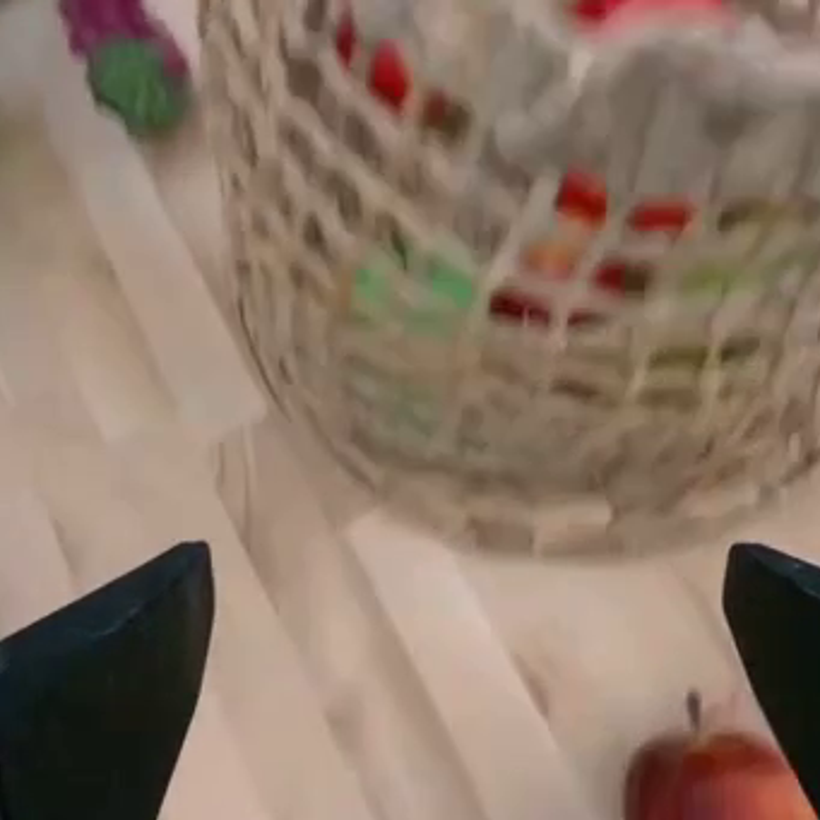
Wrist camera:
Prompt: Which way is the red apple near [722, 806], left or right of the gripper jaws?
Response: Right!

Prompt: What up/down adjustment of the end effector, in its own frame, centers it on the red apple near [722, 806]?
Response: Go 0.165 meters down.

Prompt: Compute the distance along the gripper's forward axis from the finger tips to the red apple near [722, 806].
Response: 0.117 meters along the approach axis.

